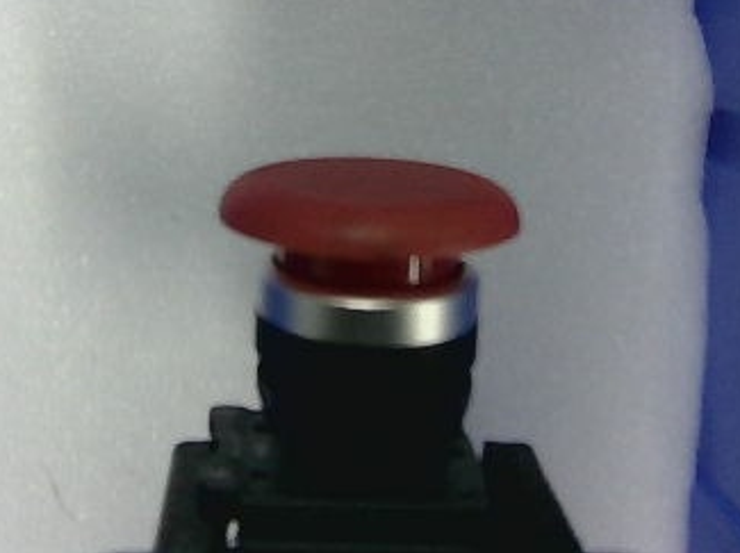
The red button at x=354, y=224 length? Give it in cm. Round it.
4 centimetres
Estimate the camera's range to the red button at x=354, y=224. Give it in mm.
136 millimetres
